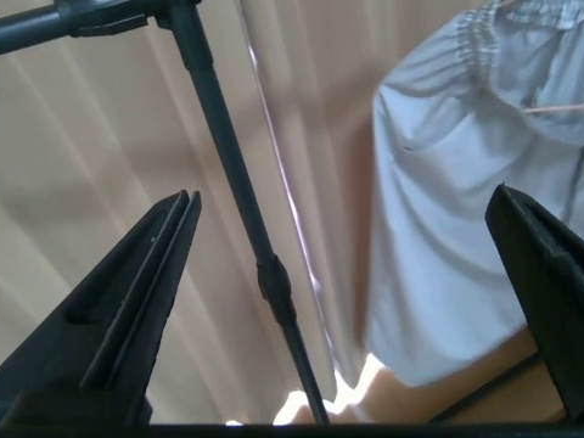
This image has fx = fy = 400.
(1) What's the depth of the point at column 475, row 164 in this frame? Give it in mm.
Solution: 414 mm
(2) The point at column 562, row 80 vs the point at column 489, row 411: is the first one nearer the camera? Reply YES or NO.
Solution: YES
(3) Not the pixel distance, the real one: how far is the point at column 389, row 417 from the point at column 445, row 262? Give it in mm.
Solution: 727 mm
(4) Depth estimate for the point at column 445, row 262, please. Give it in mm.
Solution: 506 mm
(5) camera to the point at column 467, row 320 distance pls
Give it in mm.
Solution: 559 mm
(6) Has the point at column 389, row 417 got more than 700 mm of space between it and the camera? Reply YES or NO.
Solution: YES
(7) Tell me the distance from the viewpoint to the point at column 437, row 139. Give it in mm.
Solution: 416 mm
